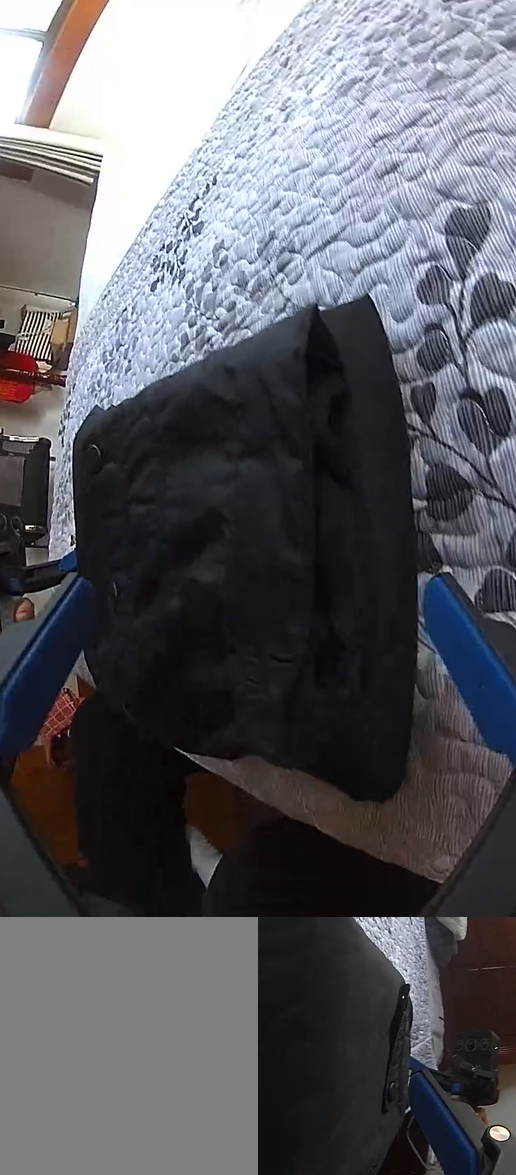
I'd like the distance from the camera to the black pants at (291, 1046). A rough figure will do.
about 0.14 m
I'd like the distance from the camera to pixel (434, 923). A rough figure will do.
about 1.04 m
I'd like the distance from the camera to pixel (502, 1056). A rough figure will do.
about 1.38 m
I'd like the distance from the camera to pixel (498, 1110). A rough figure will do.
about 1.52 m
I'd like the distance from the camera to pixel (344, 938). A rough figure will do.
about 0.15 m
